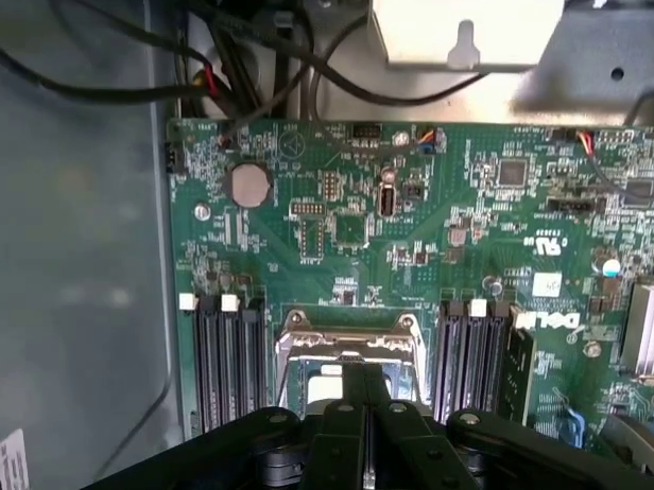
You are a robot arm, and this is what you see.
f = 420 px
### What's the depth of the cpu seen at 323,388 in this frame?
21.2 centimetres

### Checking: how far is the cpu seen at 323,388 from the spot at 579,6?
21.8 centimetres

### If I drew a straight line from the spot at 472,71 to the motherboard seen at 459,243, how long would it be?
10.0 centimetres

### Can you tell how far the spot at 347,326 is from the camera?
21.4 centimetres

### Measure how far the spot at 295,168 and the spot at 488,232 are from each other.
9.7 centimetres

